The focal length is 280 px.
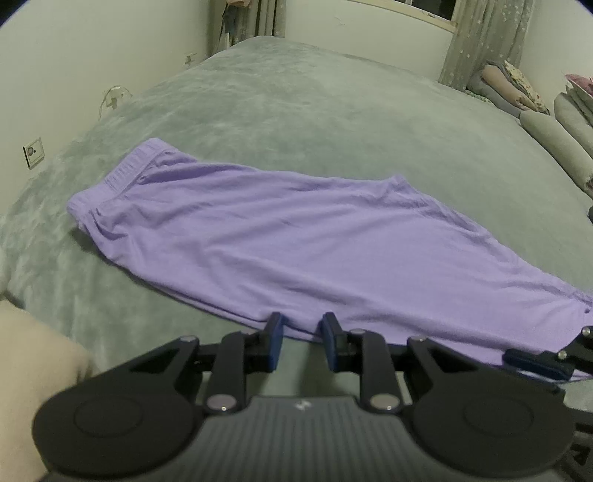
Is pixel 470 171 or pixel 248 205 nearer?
pixel 248 205

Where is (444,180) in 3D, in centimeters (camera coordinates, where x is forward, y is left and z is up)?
(31.9, -18.6, 9.9)

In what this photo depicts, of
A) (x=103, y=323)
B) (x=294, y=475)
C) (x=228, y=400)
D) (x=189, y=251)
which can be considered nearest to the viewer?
(x=294, y=475)

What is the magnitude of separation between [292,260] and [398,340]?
0.09 metres

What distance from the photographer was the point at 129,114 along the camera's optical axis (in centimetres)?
31.4

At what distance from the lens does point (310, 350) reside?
14.9 centimetres

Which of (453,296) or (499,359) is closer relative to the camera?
(499,359)

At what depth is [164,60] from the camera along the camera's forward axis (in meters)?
1.21

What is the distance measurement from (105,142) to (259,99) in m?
0.26

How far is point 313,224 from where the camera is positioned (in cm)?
21.0

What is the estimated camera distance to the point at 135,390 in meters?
0.06

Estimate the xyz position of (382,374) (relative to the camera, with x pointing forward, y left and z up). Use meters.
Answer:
(0.072, -0.023, -0.035)

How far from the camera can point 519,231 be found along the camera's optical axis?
28.1cm

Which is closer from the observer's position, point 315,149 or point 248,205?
point 248,205

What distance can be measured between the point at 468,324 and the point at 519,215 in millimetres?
280

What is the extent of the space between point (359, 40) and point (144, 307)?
2.46 m

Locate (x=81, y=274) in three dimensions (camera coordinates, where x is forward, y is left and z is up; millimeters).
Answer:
(146, 155, -13)

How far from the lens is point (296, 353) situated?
14.6cm

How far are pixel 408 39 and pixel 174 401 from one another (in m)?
2.60

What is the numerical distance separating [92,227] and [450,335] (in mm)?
255

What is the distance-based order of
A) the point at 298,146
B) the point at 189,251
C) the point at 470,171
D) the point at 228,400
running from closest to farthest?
the point at 228,400, the point at 189,251, the point at 298,146, the point at 470,171

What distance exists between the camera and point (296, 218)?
209 millimetres

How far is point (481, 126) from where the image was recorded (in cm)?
61.5
